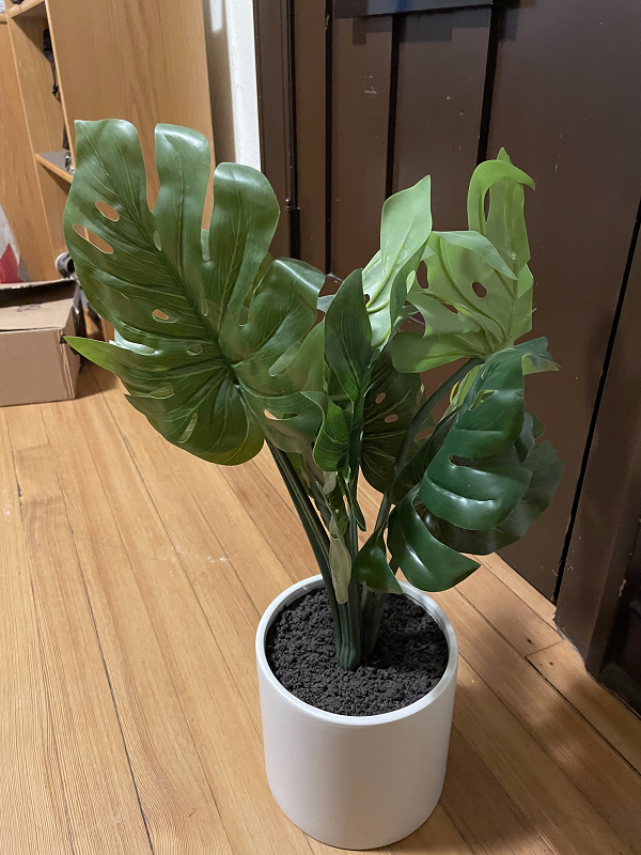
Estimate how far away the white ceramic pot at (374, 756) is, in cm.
73.8
